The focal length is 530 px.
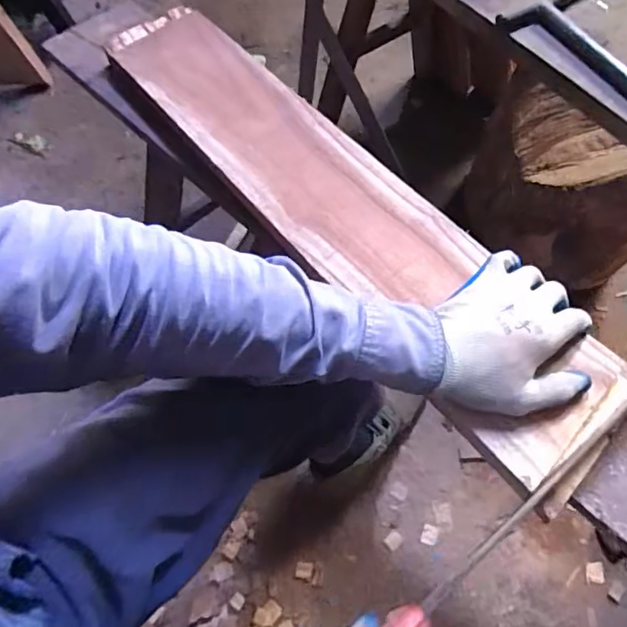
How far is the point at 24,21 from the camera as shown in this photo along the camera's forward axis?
1285 millimetres

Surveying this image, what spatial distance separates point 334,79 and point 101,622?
3.049 ft

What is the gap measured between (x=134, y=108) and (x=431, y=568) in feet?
2.50

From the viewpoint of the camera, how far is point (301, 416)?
476mm

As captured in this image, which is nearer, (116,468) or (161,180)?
(116,468)

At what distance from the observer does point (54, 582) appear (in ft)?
1.49

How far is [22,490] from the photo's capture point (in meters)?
0.46

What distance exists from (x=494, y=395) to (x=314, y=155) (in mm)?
300

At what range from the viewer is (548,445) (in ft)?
1.34

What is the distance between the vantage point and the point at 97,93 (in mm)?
647

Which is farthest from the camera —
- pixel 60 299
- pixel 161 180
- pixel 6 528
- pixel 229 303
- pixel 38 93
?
pixel 38 93

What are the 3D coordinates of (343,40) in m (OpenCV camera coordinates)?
(0.056, -0.522, 0.946)

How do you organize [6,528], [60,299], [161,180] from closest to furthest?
[60,299]
[6,528]
[161,180]

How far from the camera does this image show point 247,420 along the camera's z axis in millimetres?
477

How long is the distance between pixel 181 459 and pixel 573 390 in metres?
0.32

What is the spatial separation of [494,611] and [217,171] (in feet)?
2.41

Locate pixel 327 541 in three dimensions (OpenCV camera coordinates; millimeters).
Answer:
(28, 339, 867)

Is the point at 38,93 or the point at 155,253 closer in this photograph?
the point at 155,253

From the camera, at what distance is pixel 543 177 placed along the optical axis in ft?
2.54

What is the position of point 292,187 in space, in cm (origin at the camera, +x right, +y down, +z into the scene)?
(-1.9, -12.9, 52.8)

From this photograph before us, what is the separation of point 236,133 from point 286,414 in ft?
0.96

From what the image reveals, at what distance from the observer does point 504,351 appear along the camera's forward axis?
0.40m

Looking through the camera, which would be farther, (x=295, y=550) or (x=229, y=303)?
(x=295, y=550)
